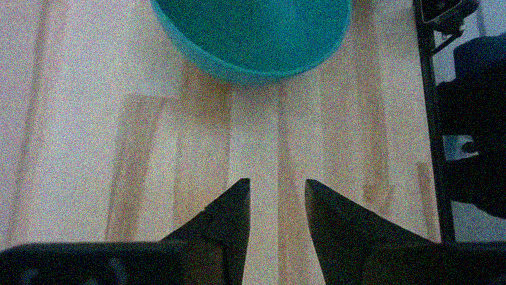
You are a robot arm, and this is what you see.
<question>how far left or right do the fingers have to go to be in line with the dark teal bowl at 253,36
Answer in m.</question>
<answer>0.012 m to the left</answer>
